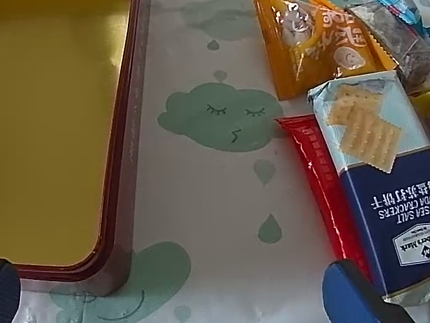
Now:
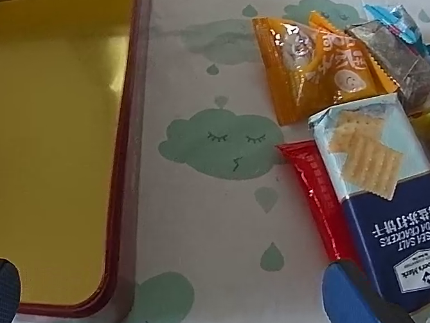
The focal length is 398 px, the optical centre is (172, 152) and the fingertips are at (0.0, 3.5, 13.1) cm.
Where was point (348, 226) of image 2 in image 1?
[346, 198]
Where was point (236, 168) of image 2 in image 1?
[235, 140]
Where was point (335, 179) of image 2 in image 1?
[333, 152]
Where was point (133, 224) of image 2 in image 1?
[129, 192]
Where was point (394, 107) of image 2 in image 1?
[393, 84]
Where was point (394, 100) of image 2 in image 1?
[393, 76]
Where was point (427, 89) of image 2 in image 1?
[426, 69]
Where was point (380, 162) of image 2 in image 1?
[379, 135]
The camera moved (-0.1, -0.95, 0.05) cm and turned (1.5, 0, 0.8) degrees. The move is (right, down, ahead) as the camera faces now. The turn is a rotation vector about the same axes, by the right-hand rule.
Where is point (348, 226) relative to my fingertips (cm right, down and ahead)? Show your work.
Same point in image 1: (346, 198)
Lens distortion: too large to triangulate
Depth by eye: about 16.3 cm
Right of the camera: about 7.9 cm
Down from the camera: about 3.3 cm
From the fingertips = (right, down, depth) - fingertips = (7.9, 3.3, 16.3) - (0.0, 3.5, 13.1) = (7.9, -0.2, 3.2) cm
Between the fingers? no
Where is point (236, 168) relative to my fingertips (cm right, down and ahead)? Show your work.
Same point in image 1: (235, 140)
Lens distortion: small
With the camera's turn undone = (235, 140) rotated by (-1.5, 0, -0.8) degrees = (235, 150)
Parallax in y = 150 - 168 = -18 px
Pixels from centre = 150 - 152 = -2 px
Depth = (focal length * move down - pixels from centre * move ahead) / parallax = (398 * (-0.95) - (-2) * 0.05) / (-18) = (-378.1 - (-0.1)) / (-18) = -378 / (-18) = 21.0 cm
Right of the camera = (x - centre x) * depth / focal length = (236 - 172) * 21.0 / 398 = 3.4 cm
Down from the camera = (y - centre y) * depth / focal length = (168 - 152) * 21.0 / 398 = 0.8 cm
From the fingertips = (right, down, depth) - fingertips = (3.4, 0.8, 21.0) - (0.0, 3.5, 13.1) = (3.4, -2.7, 7.9) cm
Between the fingers? no
